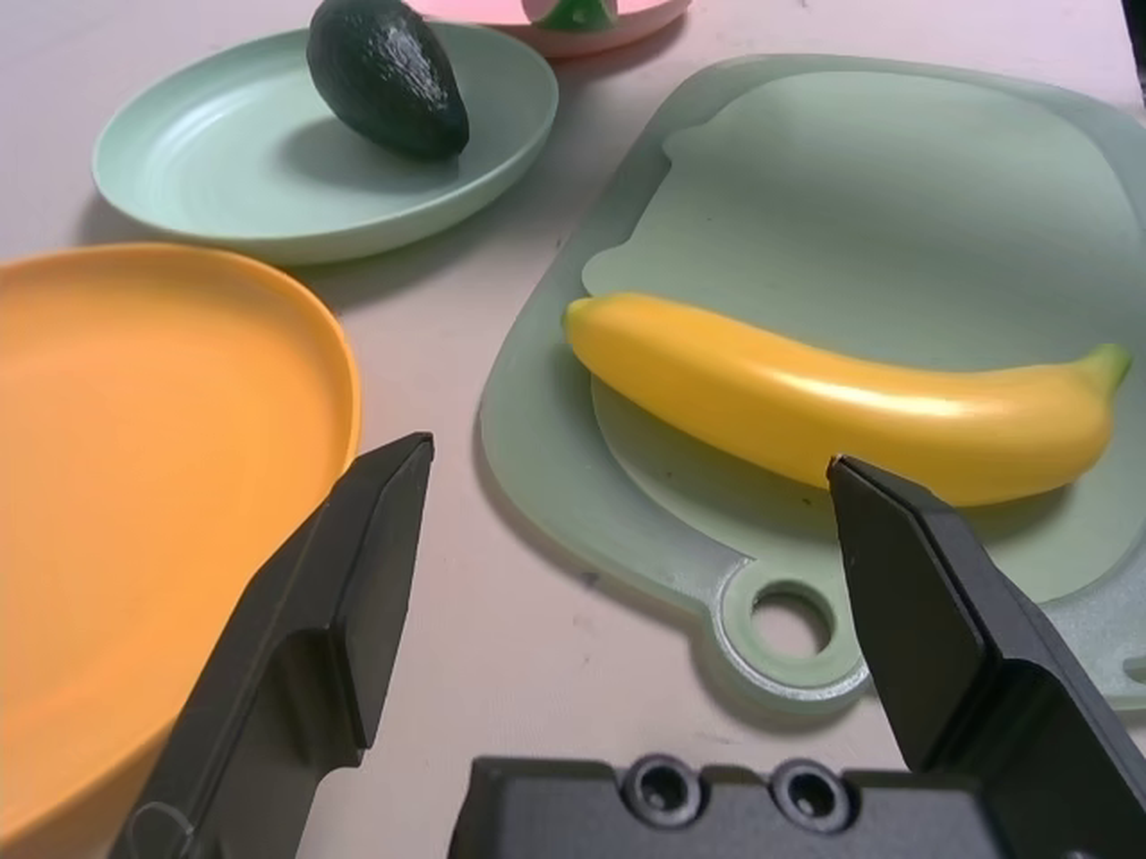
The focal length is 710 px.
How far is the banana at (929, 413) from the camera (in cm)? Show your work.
Real size ~ 13.1 cm
Edges: (597, 378), (1110, 433)
Apparent size = sqrt((1110 - 597)**2 + (433 - 378)**2) = 516 px
Distance from the camera = focal length * real size / apparent size = 710 * 13.1 / 516 = 18.0 cm
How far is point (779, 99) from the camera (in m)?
0.345
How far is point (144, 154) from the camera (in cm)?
30.9
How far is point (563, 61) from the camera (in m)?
0.388
